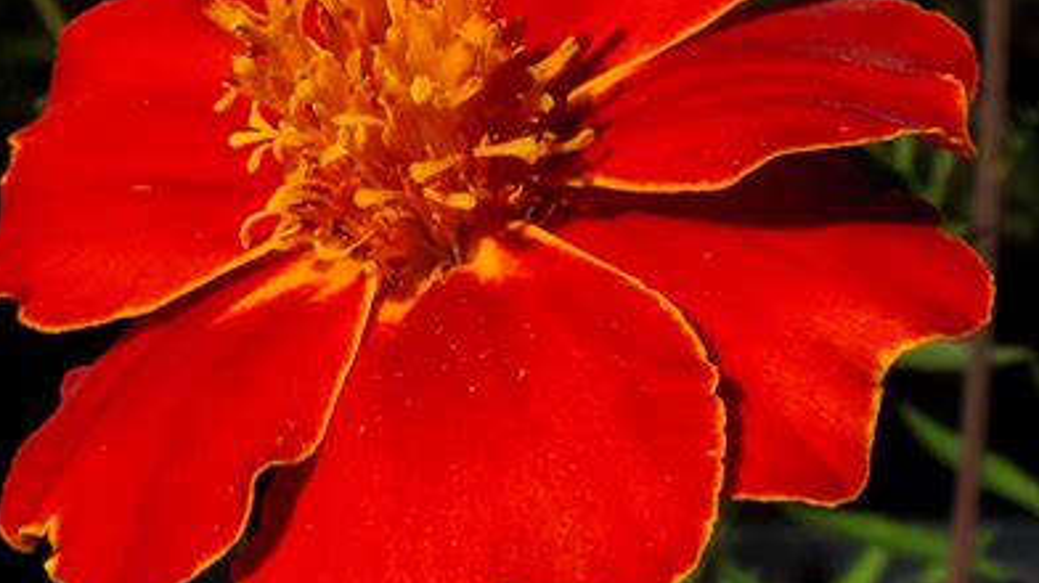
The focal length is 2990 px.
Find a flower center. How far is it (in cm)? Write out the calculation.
Position in the image: (396, 107)
Edges: (208, 9), (560, 181)
Span in pixels = sqrt((560 - 208)^2 + (181 - 9)^2) = 392 px
Real span ≈ 2.0 cm
Depth = focal length * real span / span in pixels = 2990 * 2.0 / 392 = 15.3 cm
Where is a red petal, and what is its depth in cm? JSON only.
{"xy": [491, 467], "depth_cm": 13.7}
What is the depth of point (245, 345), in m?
0.145
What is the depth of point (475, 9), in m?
0.151
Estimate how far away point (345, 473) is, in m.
0.139
